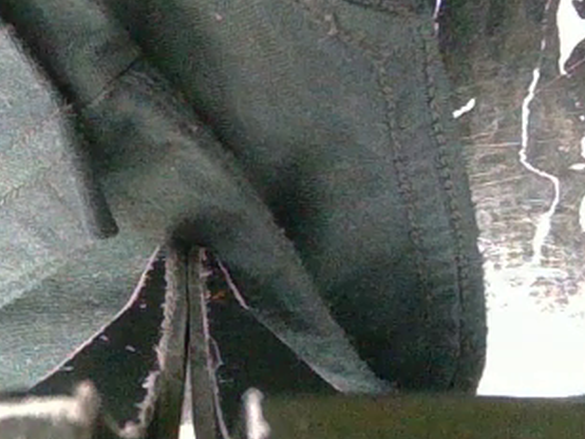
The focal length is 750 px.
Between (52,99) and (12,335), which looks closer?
(52,99)

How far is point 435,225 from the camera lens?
0.442 ft

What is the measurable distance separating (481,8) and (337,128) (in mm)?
29

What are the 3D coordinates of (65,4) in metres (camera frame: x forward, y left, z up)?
(0.117, 0.037, 0.035)

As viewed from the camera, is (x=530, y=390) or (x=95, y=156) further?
(x=530, y=390)

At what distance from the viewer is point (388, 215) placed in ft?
0.443

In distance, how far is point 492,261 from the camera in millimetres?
144

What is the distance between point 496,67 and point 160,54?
0.055 metres

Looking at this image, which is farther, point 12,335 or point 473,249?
point 12,335

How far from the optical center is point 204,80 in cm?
12.5

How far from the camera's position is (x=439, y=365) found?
15.0 cm

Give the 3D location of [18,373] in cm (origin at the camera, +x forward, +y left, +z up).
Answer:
(17.0, 6.4, -3.6)

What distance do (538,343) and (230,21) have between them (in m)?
0.087

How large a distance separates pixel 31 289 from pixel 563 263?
104 millimetres

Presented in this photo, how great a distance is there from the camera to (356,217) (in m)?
0.136

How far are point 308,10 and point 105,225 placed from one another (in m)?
0.054

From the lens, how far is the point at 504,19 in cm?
11.8

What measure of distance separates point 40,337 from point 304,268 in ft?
0.211

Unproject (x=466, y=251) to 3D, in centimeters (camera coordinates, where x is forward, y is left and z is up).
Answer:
(13.7, -3.0, -0.5)

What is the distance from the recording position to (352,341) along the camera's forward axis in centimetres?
14.7

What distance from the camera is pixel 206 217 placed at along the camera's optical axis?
5.33 inches
